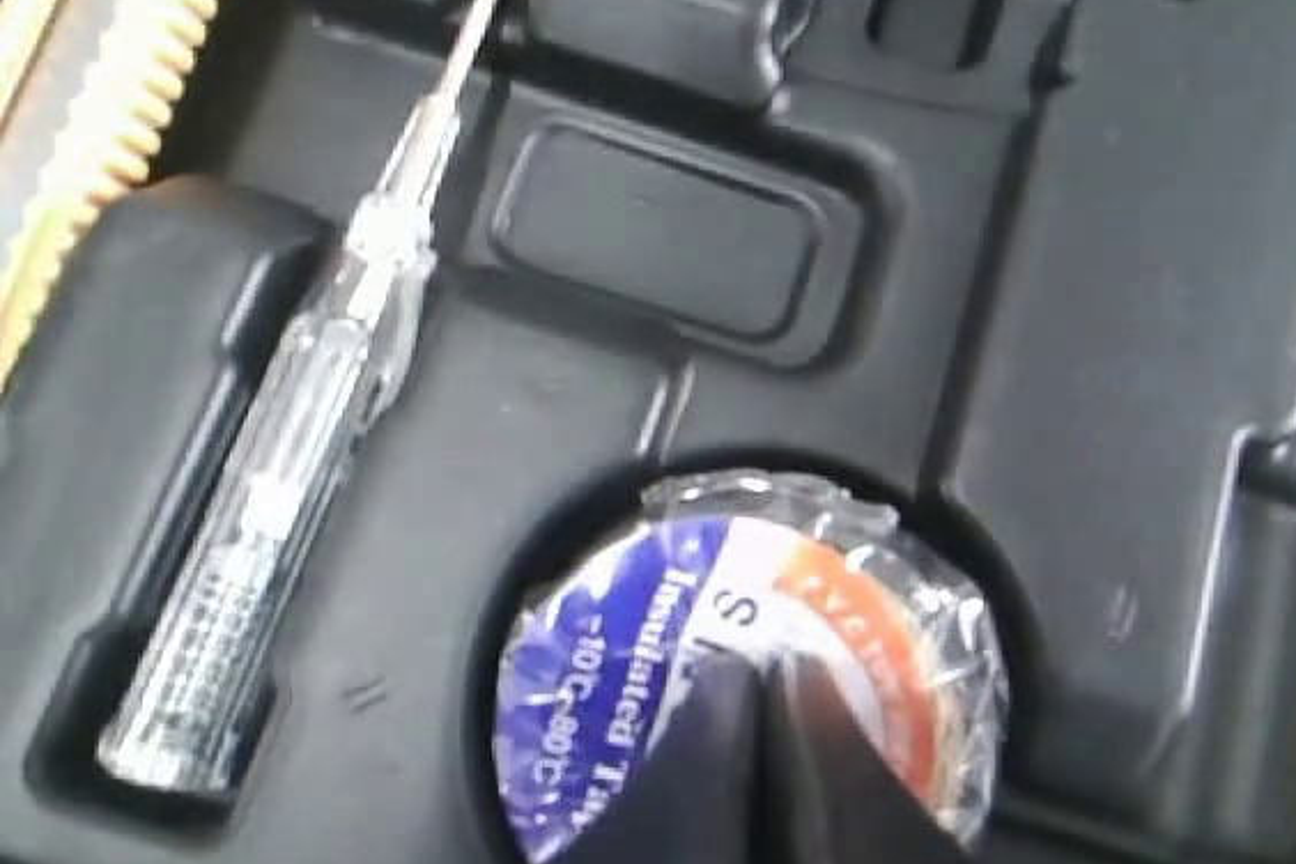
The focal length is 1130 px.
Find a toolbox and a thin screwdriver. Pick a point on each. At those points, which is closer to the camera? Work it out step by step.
Toolbox: at (1044, 249), depth ≈ 13.9 cm
Thin screwdriver: at (175, 738), depth ≈ 11.7 cm
Compare the depths: 11.7 < 13.9
Closer to the camera: thin screwdriver
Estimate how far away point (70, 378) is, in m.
0.123
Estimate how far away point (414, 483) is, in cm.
12.6
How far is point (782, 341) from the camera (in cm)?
14.1
